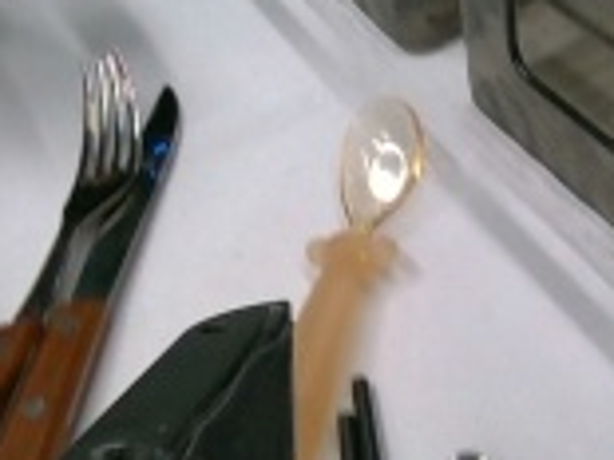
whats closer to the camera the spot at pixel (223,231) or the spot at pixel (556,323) the spot at pixel (556,323)
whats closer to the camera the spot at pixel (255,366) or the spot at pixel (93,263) the spot at pixel (255,366)
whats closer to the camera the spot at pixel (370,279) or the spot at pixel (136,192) the spot at pixel (370,279)
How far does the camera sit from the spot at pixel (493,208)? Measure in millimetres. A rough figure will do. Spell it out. two hundred fifty-five millimetres
